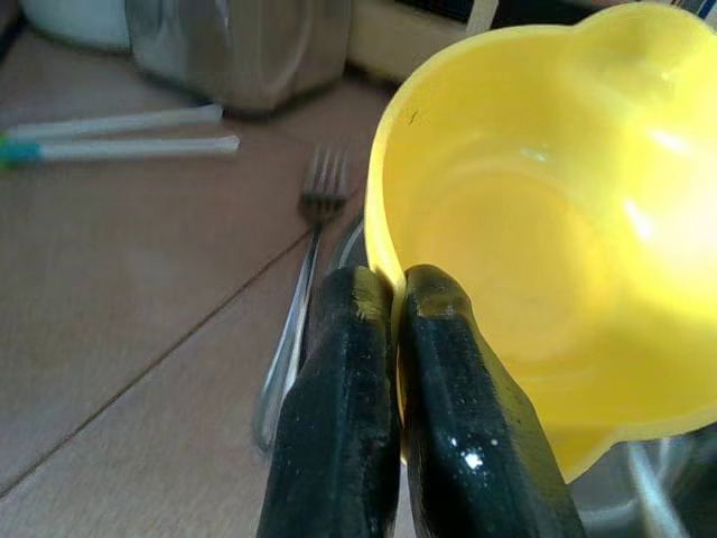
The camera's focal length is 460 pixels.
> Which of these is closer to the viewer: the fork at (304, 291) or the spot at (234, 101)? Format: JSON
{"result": "fork at (304, 291)"}
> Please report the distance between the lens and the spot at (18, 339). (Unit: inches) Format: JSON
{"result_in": 6.3}
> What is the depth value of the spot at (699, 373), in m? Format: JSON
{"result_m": 0.129}
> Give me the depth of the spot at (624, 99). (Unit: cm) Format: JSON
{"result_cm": 15.7}
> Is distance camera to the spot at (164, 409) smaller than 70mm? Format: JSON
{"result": false}
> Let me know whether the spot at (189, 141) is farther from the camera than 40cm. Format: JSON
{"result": false}
